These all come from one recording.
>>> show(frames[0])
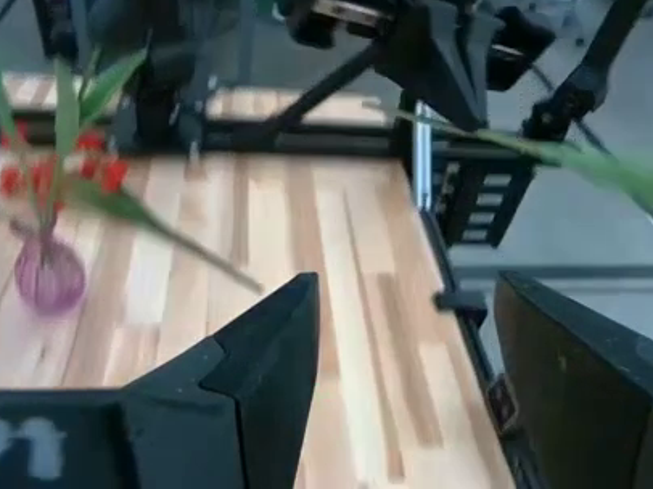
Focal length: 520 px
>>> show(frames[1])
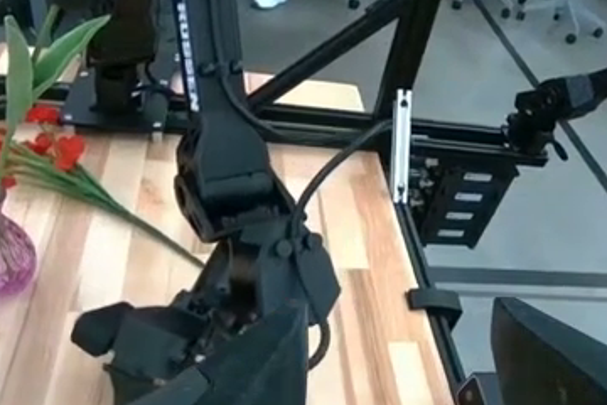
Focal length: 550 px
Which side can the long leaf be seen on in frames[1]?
Left.
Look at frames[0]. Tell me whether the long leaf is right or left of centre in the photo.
Left.
